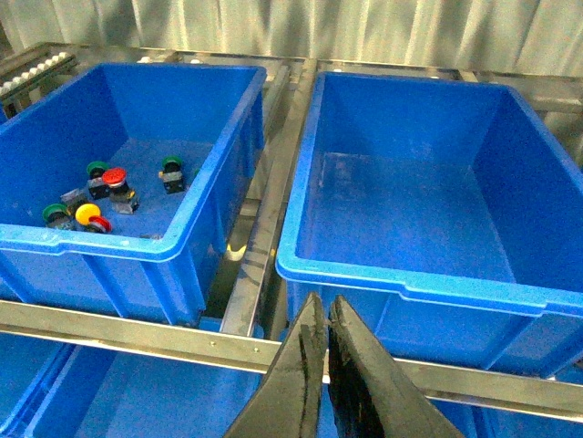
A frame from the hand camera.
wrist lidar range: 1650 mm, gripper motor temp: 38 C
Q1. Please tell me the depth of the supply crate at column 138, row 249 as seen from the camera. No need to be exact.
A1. Maybe 14 in.

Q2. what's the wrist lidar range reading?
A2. The wrist lidar range reads 1650 mm.

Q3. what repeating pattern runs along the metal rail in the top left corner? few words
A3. row of small rounded bumps

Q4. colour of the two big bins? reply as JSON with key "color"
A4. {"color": "blue"}

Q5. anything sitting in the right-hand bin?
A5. No, the right-hand bin looks empty.

